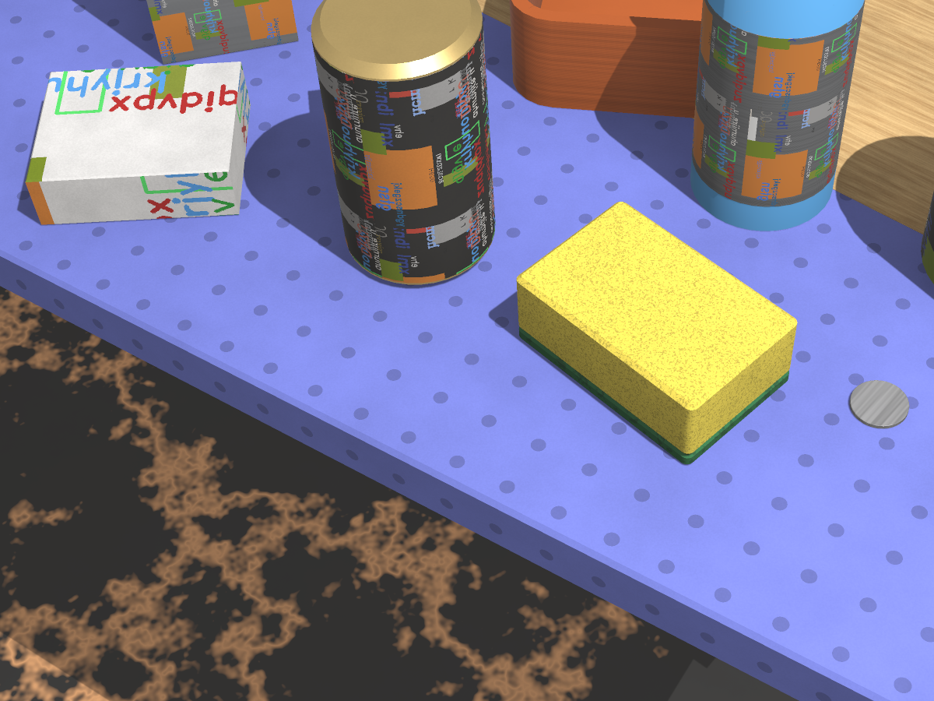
**If I'm looking through this camera, how far away is the sponge at 655,330?
Options: 1521 mm | 606 mm | 2409 mm | 960 mm**
606 mm

**What's the z-distance of the can at 408,133 from the camera?
Options: 606 mm | 408 mm**
606 mm

**Distance of the can at 408,133 relative to the box at 140,143?
Options: 314 mm | 78 mm | 157 mm**
157 mm

**What's the distance to the box at 140,143 from the camera position?
Options: 372 mm | 703 mm**
703 mm

**Along the viewing direction, how far away is the spot at pixel 727,558?
Options: 1236 mm | 584 mm | 849 mm | 401 mm**
584 mm

**Need depth of the spot at pixel 37,176 from the camera.
Options: 693 mm | 343 mm**
693 mm

